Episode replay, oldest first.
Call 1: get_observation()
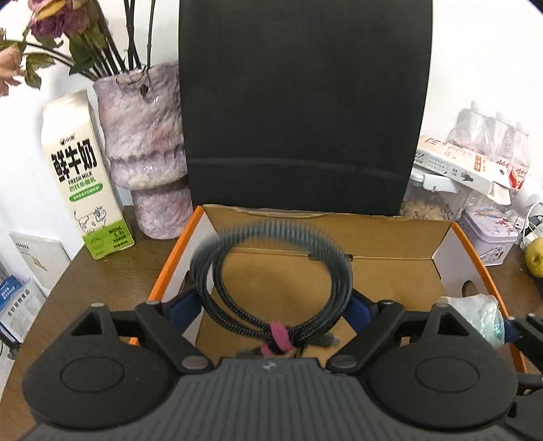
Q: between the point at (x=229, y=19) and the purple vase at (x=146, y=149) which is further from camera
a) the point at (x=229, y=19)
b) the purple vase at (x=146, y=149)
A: b)
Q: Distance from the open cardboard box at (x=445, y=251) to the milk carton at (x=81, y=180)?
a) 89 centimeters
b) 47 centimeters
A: b)
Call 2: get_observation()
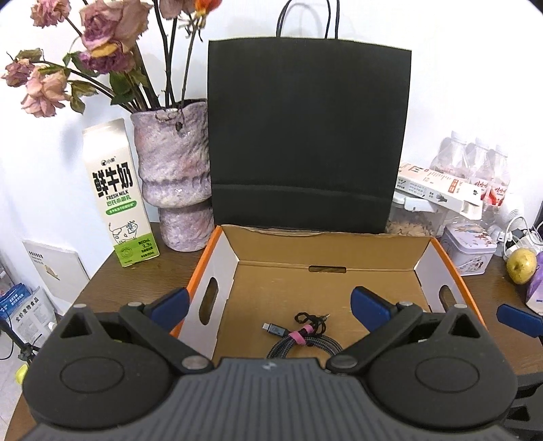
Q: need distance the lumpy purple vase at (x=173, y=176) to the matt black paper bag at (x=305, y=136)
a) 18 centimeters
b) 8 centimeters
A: a)
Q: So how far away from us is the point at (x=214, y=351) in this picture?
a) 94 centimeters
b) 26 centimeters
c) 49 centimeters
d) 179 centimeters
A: b)
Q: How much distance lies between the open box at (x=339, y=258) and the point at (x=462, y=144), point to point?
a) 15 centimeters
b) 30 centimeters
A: b)
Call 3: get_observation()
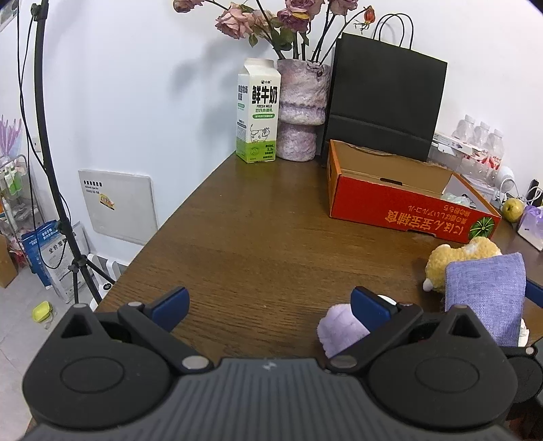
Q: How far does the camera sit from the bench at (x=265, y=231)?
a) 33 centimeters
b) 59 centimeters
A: a)
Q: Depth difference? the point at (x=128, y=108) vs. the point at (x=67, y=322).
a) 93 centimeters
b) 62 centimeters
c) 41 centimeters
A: b)
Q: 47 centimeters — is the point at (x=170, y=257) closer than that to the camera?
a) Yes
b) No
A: a)
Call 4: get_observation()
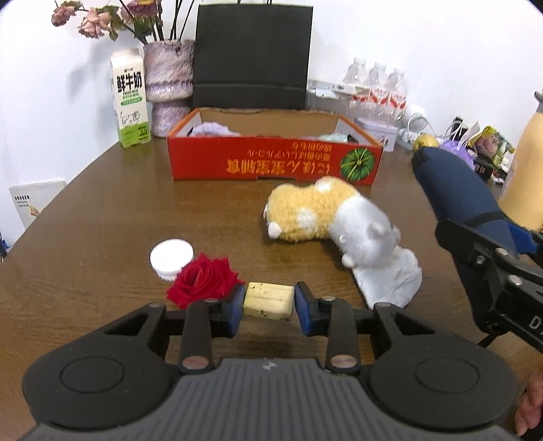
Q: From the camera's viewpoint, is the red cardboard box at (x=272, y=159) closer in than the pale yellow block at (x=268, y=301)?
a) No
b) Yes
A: a)
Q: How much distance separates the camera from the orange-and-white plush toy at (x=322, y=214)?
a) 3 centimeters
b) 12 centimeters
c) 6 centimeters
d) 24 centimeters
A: d)
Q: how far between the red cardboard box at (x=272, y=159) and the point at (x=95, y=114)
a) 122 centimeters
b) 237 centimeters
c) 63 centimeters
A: c)
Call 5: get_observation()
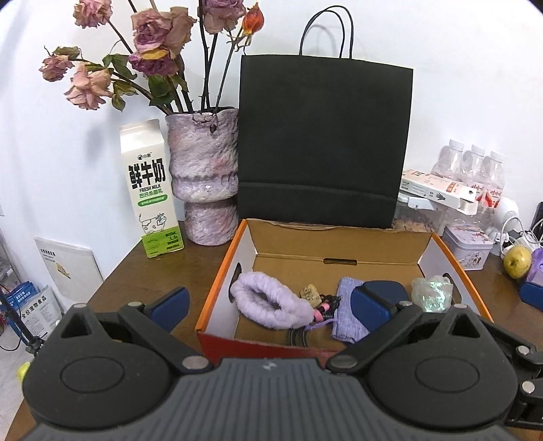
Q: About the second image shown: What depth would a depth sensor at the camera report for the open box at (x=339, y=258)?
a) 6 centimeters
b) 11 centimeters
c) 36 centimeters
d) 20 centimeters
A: c)
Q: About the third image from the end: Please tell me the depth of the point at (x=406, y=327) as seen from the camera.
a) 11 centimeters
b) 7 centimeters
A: b)
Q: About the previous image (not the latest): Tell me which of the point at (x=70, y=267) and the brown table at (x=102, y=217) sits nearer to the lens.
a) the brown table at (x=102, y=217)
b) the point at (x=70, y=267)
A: b)
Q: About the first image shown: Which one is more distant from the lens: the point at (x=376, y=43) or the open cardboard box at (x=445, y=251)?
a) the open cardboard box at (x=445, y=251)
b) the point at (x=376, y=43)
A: a)
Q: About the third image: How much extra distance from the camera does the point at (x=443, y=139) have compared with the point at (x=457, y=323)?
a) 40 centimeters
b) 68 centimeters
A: a)
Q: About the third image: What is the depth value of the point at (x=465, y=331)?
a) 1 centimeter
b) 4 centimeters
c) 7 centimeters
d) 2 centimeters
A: c)
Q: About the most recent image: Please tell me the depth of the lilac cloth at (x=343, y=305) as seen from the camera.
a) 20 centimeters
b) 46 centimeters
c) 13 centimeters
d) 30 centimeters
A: d)
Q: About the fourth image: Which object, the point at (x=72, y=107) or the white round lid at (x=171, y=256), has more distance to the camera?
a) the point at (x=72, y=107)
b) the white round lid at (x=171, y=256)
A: a)
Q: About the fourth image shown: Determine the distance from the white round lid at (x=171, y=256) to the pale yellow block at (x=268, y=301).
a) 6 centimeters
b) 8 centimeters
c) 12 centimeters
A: c)
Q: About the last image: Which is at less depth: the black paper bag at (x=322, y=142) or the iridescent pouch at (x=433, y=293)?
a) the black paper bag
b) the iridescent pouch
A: b)
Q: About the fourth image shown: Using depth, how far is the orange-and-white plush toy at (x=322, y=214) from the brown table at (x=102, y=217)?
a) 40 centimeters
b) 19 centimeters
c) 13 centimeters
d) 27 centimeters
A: d)
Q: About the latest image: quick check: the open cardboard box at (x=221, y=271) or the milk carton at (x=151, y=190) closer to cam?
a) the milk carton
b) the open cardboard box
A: b)
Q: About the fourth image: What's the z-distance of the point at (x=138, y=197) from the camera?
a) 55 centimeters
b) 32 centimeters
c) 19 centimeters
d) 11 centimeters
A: b)
